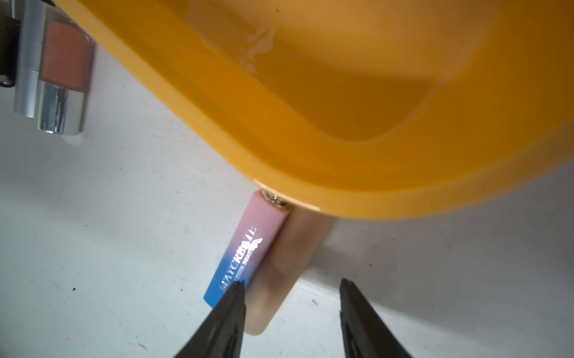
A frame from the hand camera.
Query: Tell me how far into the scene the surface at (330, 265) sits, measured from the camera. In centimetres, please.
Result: 11.4 cm
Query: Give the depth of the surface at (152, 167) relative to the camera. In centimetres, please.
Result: 14.1 cm
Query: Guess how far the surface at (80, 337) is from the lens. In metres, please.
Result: 0.183 m
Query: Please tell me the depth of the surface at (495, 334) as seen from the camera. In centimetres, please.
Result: 9.5 cm
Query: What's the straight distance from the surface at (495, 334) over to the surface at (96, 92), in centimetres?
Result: 28.1 cm
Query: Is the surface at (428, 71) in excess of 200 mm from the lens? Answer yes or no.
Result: no
